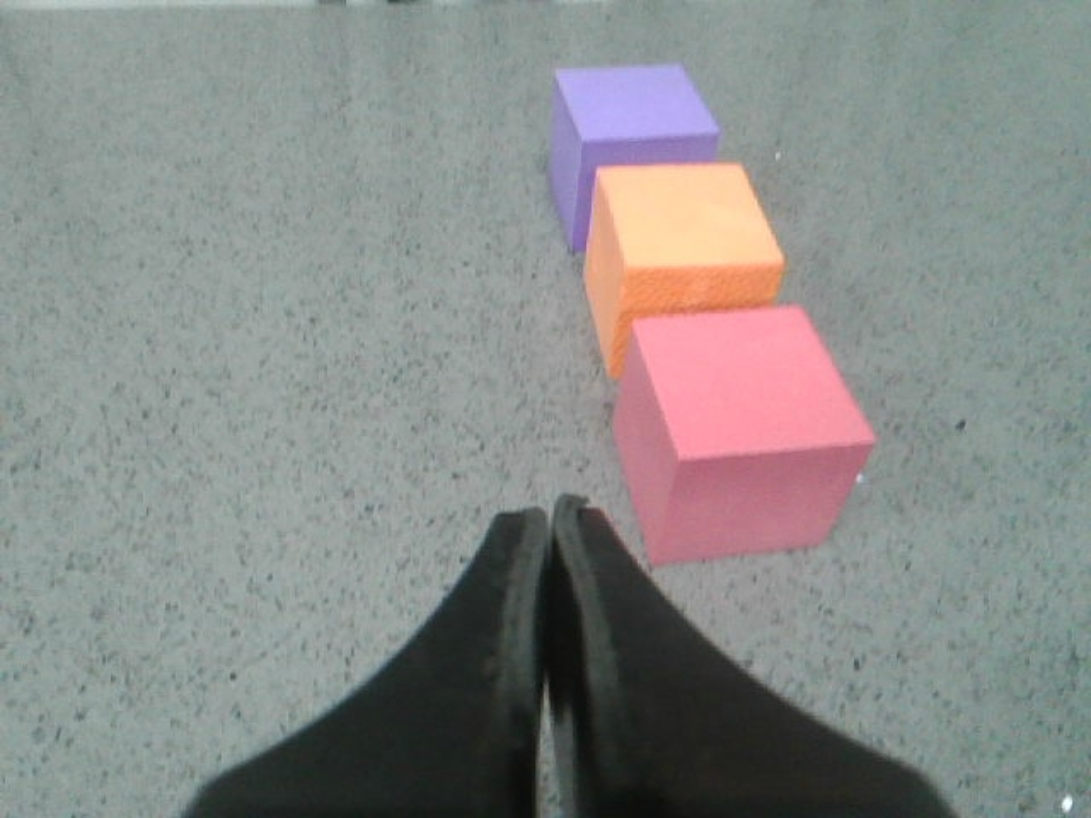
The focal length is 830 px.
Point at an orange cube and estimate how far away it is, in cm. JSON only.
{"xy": [679, 242], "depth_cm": 29.9}
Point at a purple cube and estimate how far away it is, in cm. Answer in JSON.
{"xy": [626, 115], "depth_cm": 36.0}
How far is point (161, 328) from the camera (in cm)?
34.0
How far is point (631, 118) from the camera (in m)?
0.358
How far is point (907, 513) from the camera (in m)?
0.294
